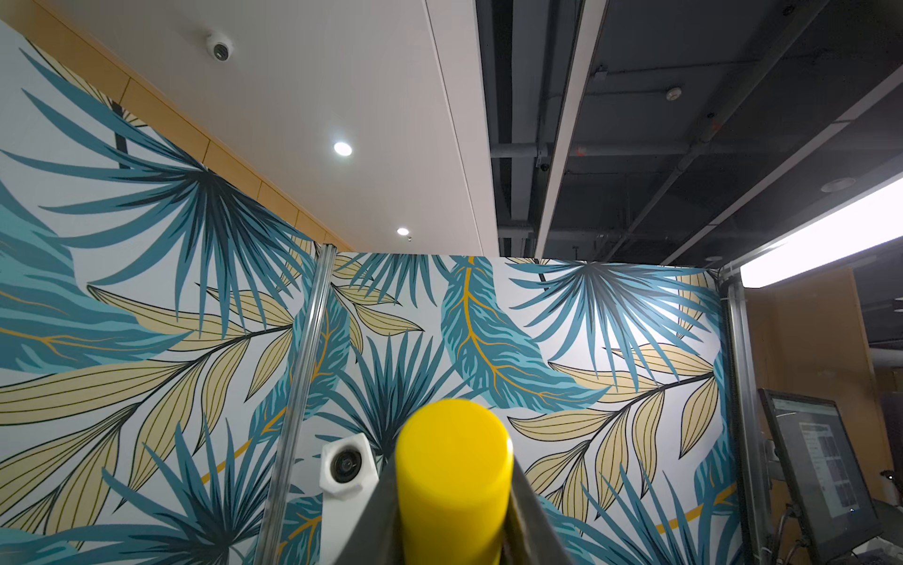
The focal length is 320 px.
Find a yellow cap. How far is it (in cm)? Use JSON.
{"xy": [453, 452], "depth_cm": 6.8}
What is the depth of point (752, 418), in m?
0.645
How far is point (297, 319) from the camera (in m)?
0.844
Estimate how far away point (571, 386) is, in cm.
73.4
